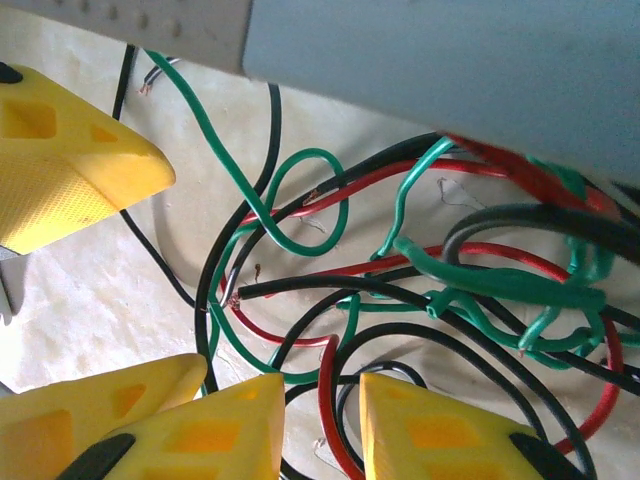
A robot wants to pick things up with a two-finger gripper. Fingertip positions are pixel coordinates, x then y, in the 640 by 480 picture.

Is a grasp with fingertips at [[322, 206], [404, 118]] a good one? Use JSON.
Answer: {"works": false, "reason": "misses"}

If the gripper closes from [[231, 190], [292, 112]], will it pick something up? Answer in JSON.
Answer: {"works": true}

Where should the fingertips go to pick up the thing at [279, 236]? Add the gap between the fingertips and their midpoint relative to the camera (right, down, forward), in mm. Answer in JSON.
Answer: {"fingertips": [[225, 202], [298, 95]], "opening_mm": 50, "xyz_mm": [-22, -32, 140]}

